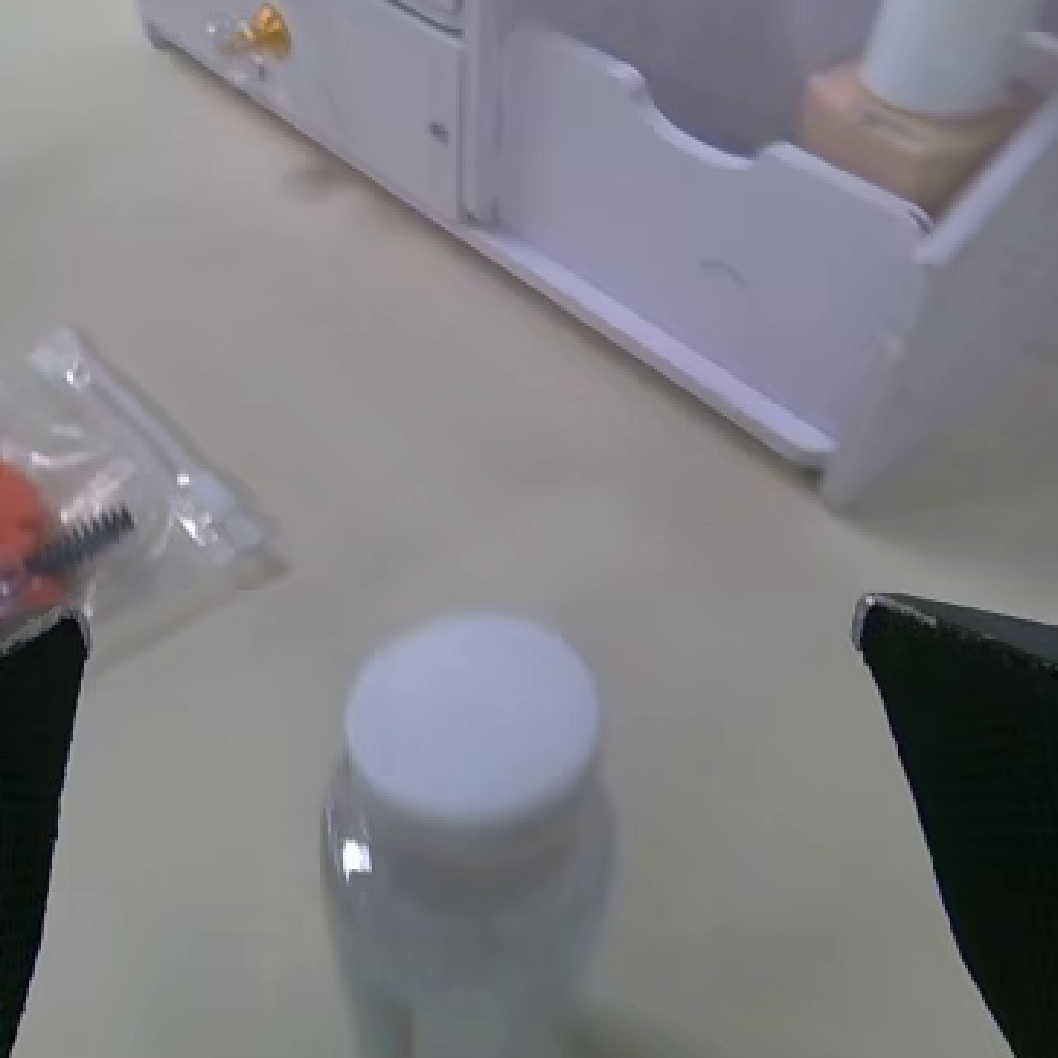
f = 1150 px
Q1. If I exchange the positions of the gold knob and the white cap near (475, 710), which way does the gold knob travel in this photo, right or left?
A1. Right

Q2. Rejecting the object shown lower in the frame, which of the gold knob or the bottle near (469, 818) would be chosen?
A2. The gold knob

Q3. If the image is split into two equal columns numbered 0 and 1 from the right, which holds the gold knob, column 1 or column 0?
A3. Column 1

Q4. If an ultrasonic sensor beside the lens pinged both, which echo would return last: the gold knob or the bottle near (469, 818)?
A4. The gold knob

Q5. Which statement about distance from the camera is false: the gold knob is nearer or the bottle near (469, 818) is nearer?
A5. The gold knob is nearer

